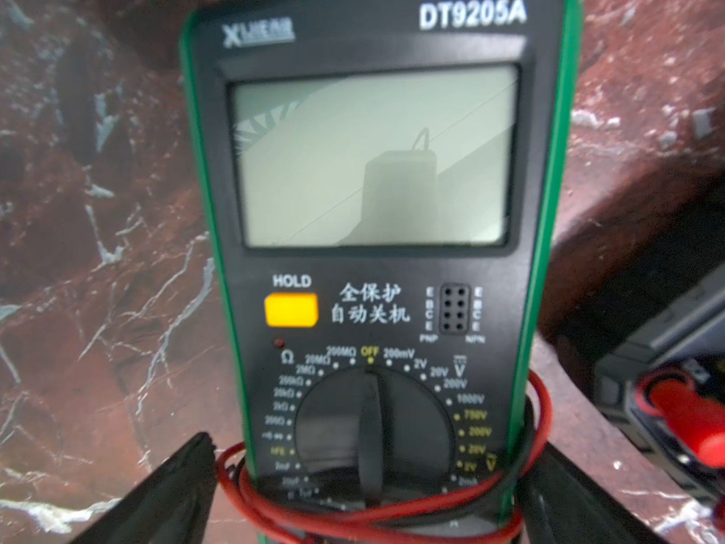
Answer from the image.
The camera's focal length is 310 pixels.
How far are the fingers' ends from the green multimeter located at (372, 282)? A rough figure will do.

5 centimetres.

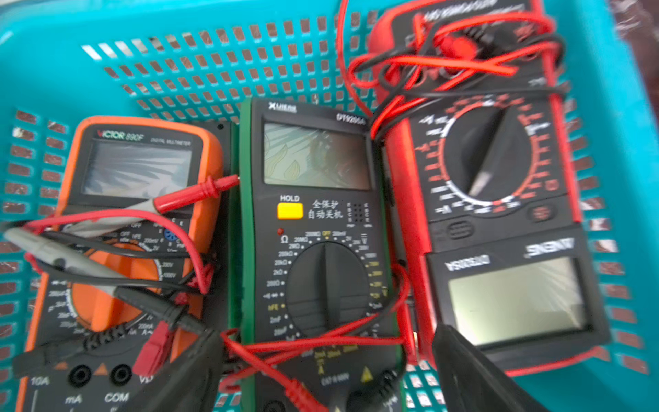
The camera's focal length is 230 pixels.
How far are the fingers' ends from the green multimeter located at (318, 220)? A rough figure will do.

5 centimetres.

